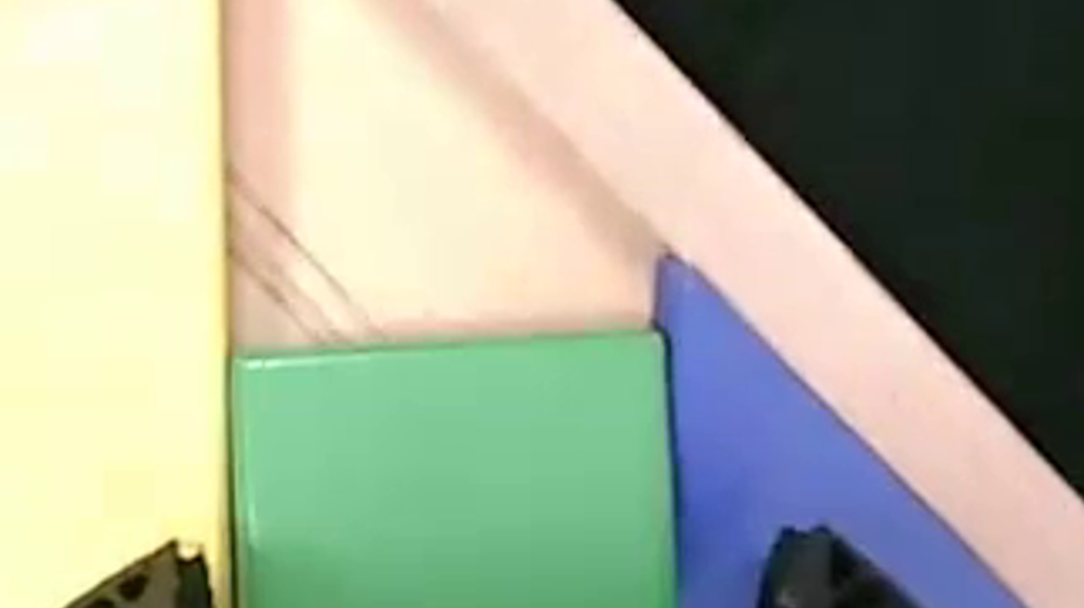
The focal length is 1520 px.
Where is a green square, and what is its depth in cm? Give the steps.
Position in the image: (454, 512)
Edge pixels: (240, 572), (672, 546)
Size in pixels = sqrt((672 - 240)**2 + (572 - 546)**2) = 433 px
Actual size ~ 3.6 cm
Depth = focal length * actual size / size in pixels = 1520 * 3.6 / 433 = 12.6 cm
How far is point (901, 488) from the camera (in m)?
0.132
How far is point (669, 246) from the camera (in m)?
0.125
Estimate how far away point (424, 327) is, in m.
0.130
